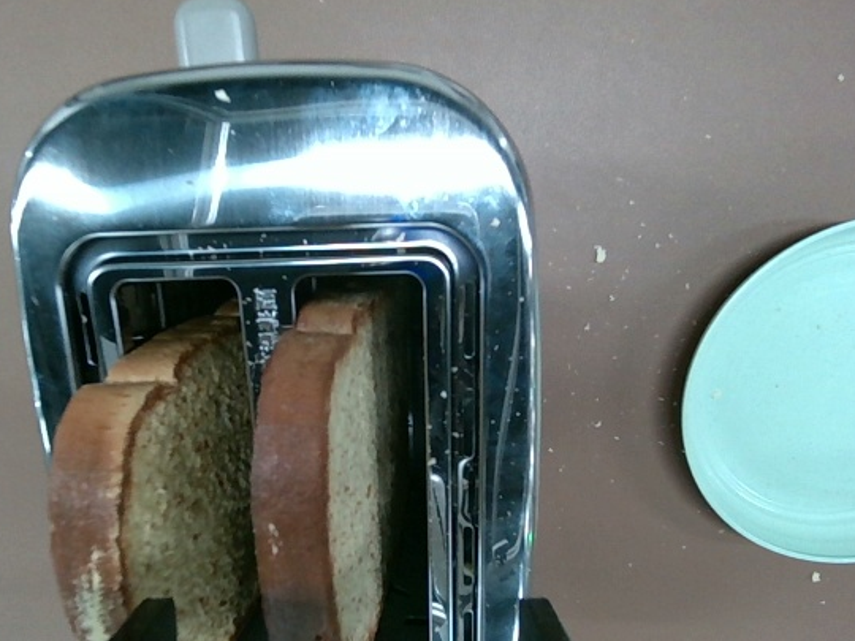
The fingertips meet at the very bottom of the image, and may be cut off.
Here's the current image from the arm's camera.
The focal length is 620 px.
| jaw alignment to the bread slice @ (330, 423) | 0.3 centimetres left / 5.4 centimetres up. |
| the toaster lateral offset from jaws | 4.4 centimetres left. |
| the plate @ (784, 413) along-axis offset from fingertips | 19.3 centimetres. |
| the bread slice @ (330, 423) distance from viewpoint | 14.5 centimetres. |
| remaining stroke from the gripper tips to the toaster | 0.9 centimetres. |
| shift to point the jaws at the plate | 24.1 centimetres right / 2.7 centimetres up. |
